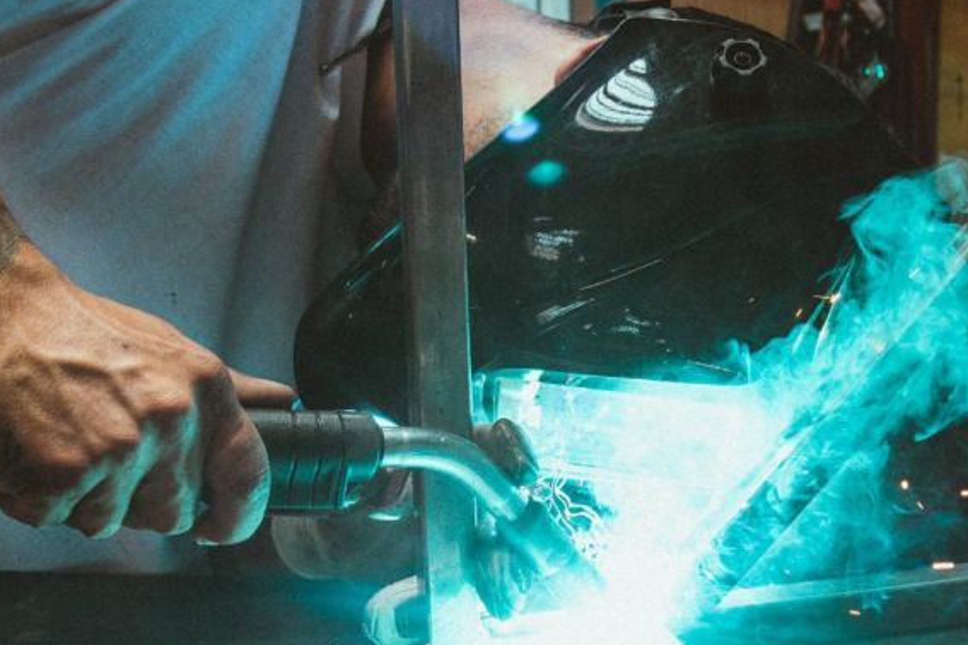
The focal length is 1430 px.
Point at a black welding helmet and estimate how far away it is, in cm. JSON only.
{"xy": [634, 219], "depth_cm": 55.6}
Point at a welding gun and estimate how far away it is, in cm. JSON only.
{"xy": [291, 461], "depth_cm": 44.3}
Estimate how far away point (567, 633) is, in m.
0.51
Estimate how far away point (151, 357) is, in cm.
41.2
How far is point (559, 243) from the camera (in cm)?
55.5
